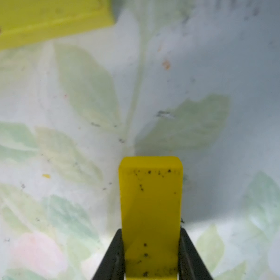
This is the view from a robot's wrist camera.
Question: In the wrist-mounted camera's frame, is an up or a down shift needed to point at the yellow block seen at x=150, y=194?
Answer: Up

